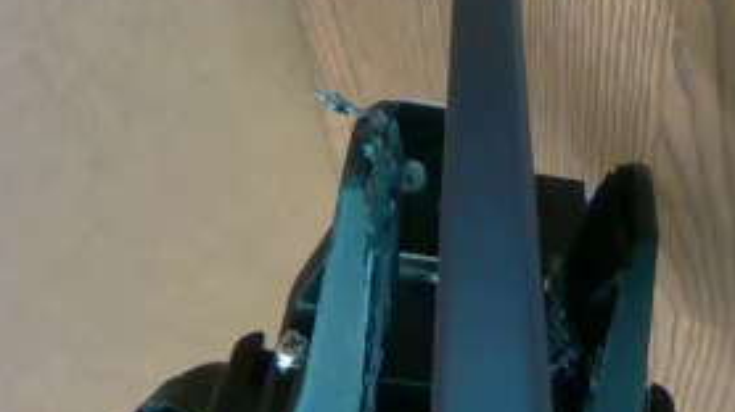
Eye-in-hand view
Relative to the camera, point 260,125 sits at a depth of 56.8cm.
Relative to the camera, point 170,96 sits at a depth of 51.0cm.
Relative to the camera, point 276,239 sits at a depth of 63.5cm.
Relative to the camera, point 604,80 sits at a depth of 38.4cm.
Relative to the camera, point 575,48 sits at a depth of 38.4cm.
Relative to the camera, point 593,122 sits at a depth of 40.7cm.
